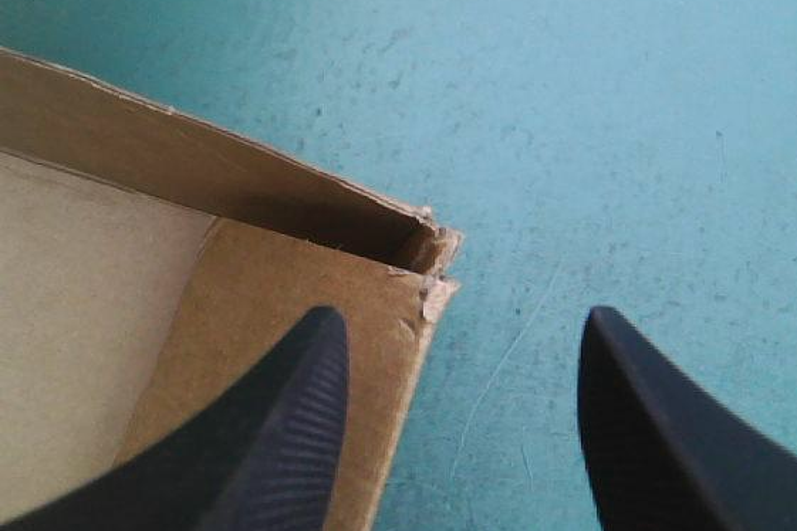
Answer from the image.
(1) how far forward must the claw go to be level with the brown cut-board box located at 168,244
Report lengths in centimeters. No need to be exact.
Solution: Approx. 13 cm
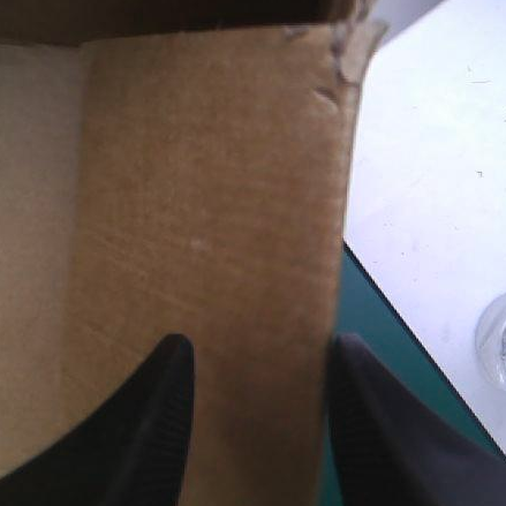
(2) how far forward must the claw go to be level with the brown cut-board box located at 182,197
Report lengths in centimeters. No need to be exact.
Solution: Approx. 4 cm
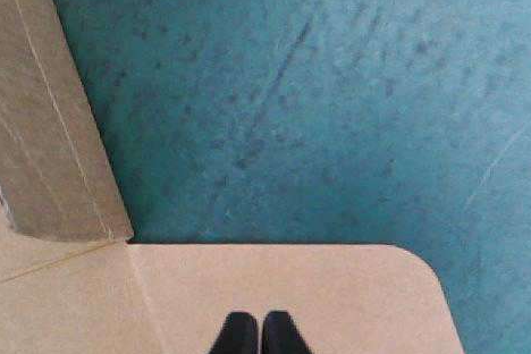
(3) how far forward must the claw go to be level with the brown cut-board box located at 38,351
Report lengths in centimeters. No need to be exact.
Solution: Approx. 8 cm
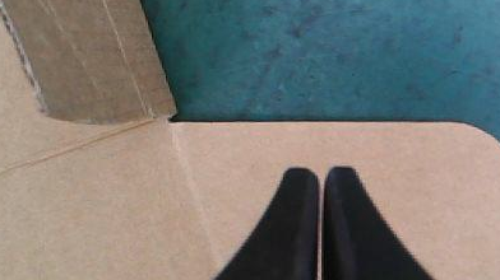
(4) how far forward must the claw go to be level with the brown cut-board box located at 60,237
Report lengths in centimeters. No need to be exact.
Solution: Approx. 8 cm
